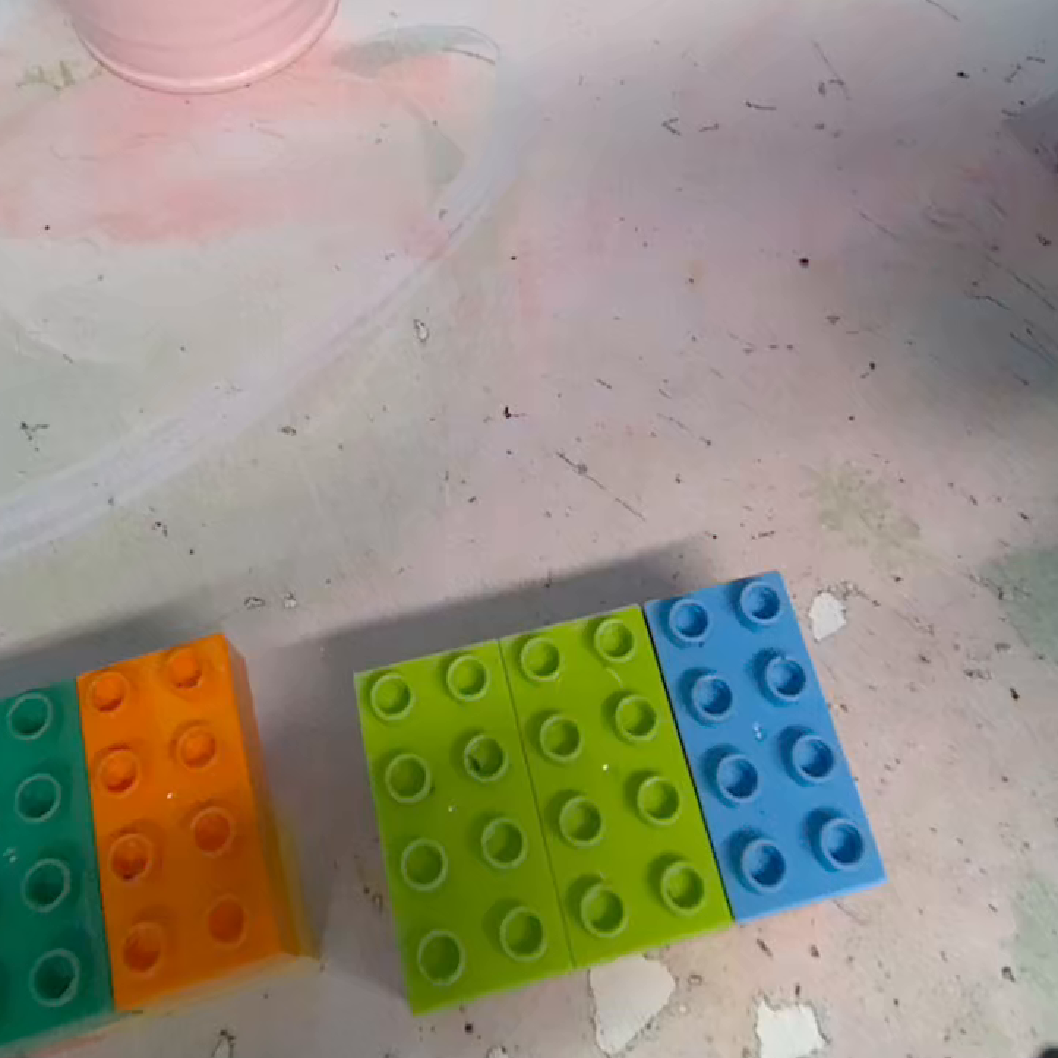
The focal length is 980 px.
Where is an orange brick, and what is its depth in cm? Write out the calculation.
Pixel: (189, 834)
Endpoints: (95, 837), (268, 804)
Apparent span = √((268 - 95)² + (837 - 804)²) = 176 px
Real span ≈ 3.4 cm
Distance from the camera = focal length · real span / apparent span = 980 · 3.4 / 176 = 18.9 cm
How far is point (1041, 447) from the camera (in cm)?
27.2
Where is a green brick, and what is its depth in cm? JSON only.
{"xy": [3, 761], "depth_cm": 20.3}
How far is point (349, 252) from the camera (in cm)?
29.9
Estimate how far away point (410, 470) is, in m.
0.270
